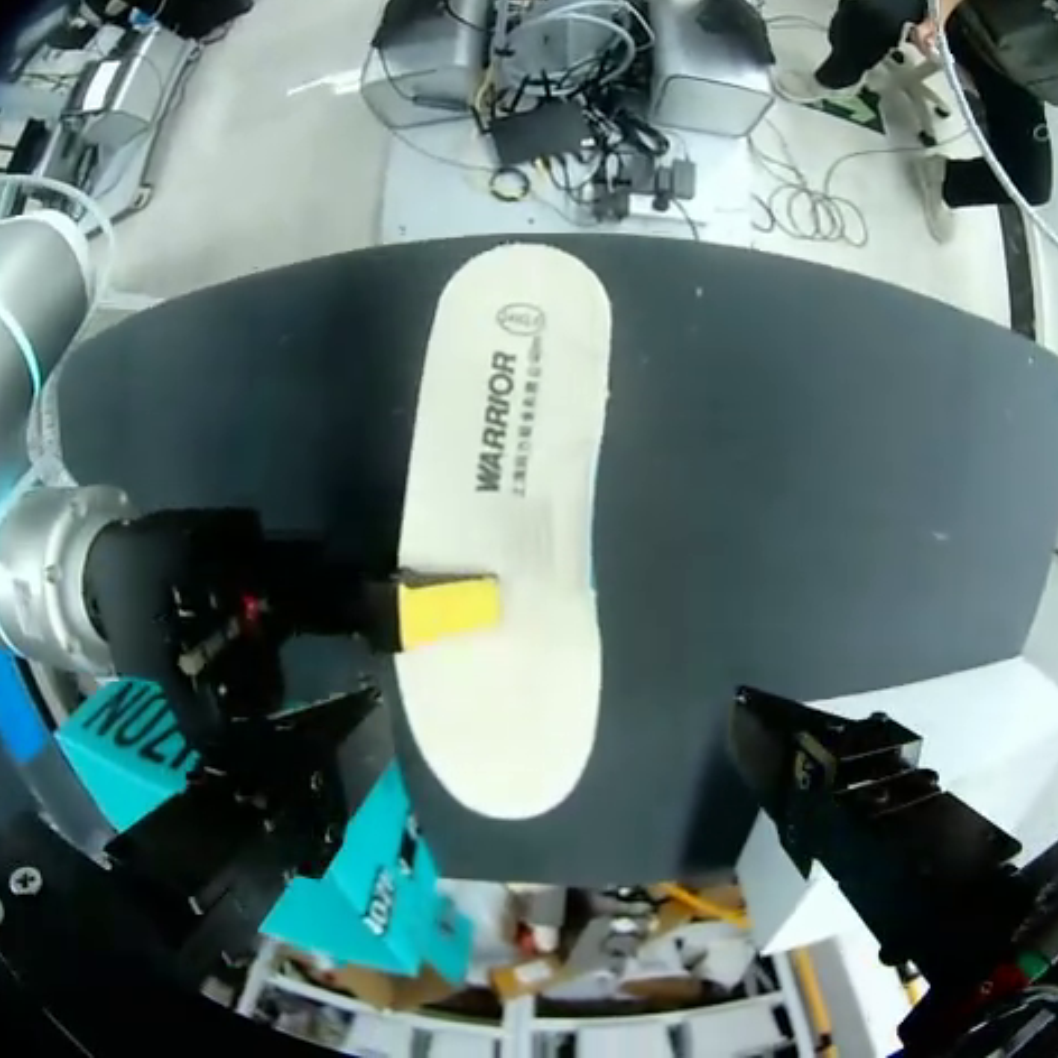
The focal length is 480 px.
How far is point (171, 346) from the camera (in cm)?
28.9
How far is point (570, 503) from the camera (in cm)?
17.0
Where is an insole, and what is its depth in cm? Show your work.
Pixel: (503, 700)
Endpoints: (402, 528), (588, 534)
Size in pixels = √((588 − 402)² + (534 − 528)²) = 186 px
True size ≈ 6.9 cm
Depth = focal length × true size / size in pixels = 480 × 6.9 / 186 = 17.8 cm
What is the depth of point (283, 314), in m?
0.286
